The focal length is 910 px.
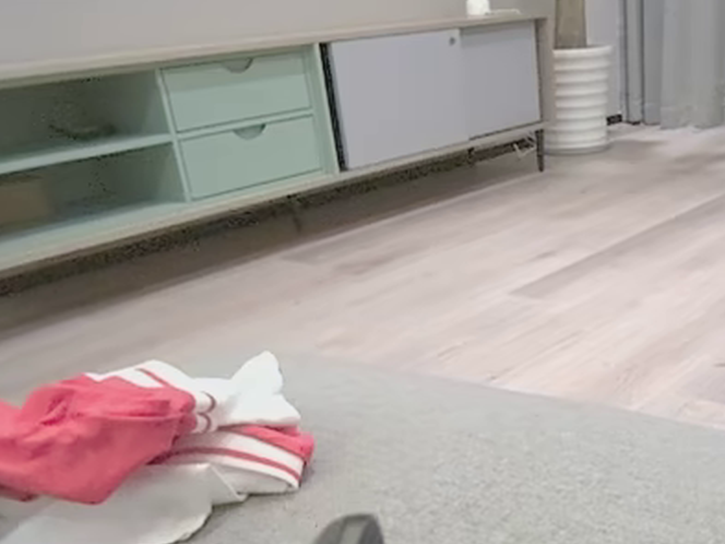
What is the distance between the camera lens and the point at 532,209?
104.78 inches

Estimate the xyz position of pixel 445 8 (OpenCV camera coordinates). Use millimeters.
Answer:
(298, -881, 3338)

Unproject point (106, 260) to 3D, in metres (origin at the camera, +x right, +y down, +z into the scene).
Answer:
(-0.651, -0.013, 2.600)

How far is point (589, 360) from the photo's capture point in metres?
1.52

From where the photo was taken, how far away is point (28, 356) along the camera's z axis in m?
1.92

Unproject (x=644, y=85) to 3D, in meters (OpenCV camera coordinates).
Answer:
(1.225, -0.817, 4.042)

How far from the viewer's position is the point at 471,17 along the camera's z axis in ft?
9.52

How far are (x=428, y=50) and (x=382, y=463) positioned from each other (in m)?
2.47

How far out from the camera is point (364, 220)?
2786 millimetres

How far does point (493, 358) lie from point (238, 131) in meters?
1.05

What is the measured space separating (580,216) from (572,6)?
4.024 ft

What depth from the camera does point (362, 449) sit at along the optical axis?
0.44 m

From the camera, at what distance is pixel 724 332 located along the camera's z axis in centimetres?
155.9

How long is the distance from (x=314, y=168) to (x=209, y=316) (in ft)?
2.07

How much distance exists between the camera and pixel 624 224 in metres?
2.42

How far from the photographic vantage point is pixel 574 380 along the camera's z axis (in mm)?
1442
